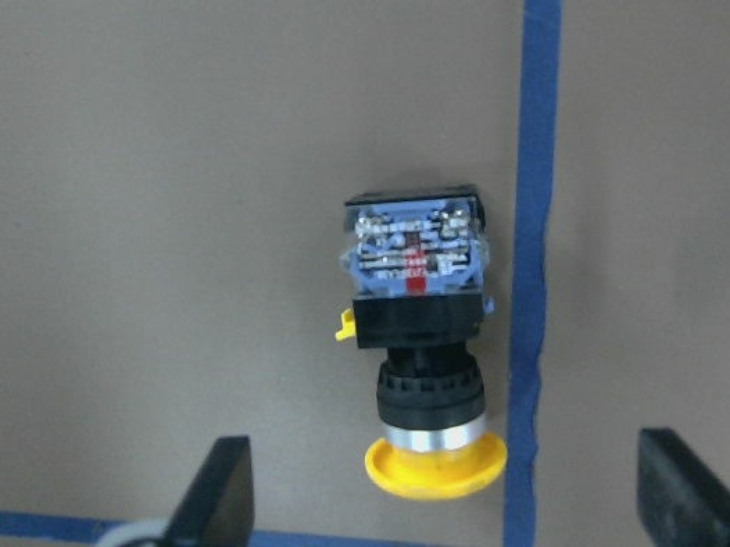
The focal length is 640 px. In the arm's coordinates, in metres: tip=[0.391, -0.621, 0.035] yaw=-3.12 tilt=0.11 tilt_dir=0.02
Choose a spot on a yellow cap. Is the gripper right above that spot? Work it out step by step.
Yellow cap: at (443, 474)
Where the gripper would land: (440, 444)
Gap right in the picture ~ 0.001 m
Gap up in the picture ~ -0.008 m
Picture right, in the arm's axes = (cos(yaw), sin(yaw)) = (cos(-3.12), sin(-3.12)) = (-1.000, -0.022)
Picture up, in the arm's axes = (-sin(yaw), cos(yaw)) = (0.022, -1.000)
Move = gap right * picture right + gap up * picture up = 0.001 * (-1.000, -0.022) + (-0.008) * (0.022, -1.000) = (-0.001, 0.008) m
Goal = tip + move = (0.391, -0.621) + (-0.001, 0.008) = (0.390, -0.613) m
Distance to move = sqrt((-0.001)**2 + 0.008**2) = 0.008 m
Lined up (within 0.02 m)? 0.008 < 0.02, so yes
